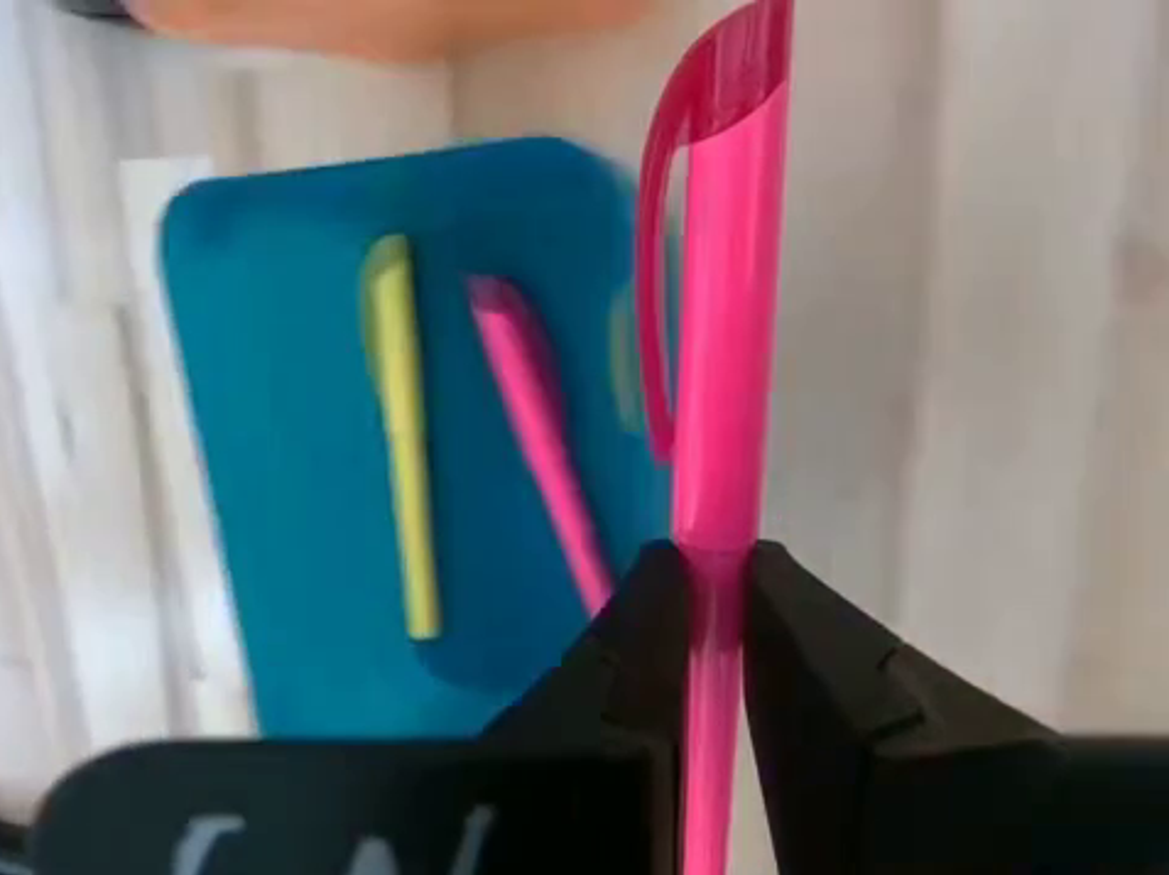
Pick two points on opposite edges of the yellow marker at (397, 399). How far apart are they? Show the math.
True span ≈ 13.3 cm
Endpoints: (380, 242), (423, 639)
Span in the image = sqrt((423 - 380)^2 + (639 - 242)^2) = 399 px
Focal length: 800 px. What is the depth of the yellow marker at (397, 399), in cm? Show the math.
Depth = focal length * true span / span in the image = 800 * 13.3 / 399 = 26.7 cm
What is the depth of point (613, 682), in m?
0.07
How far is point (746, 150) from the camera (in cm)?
8.2
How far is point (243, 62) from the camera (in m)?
0.25
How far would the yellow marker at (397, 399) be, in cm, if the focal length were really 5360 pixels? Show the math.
Depth = focal length * true span / span in the image = 5360 * 13.3 / 399 = 178.7 cm
